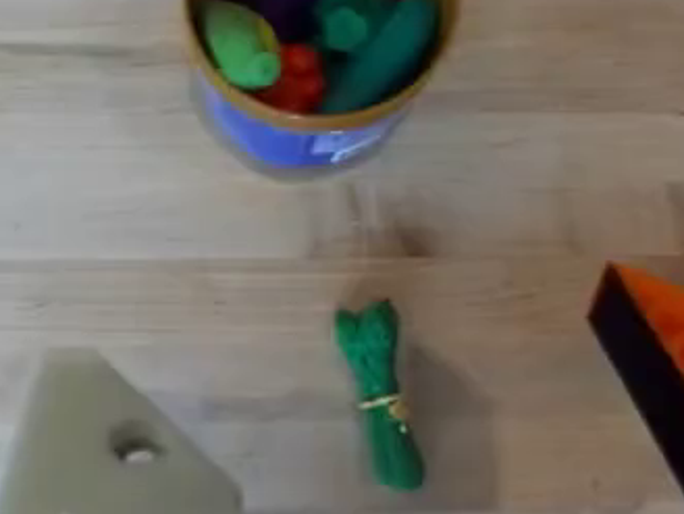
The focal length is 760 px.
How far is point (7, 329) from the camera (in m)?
0.423
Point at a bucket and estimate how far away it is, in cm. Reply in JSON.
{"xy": [314, 23], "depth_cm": 42.0}
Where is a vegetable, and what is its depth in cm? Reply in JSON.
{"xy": [377, 396], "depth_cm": 40.3}
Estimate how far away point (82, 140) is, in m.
0.454
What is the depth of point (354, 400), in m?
0.419
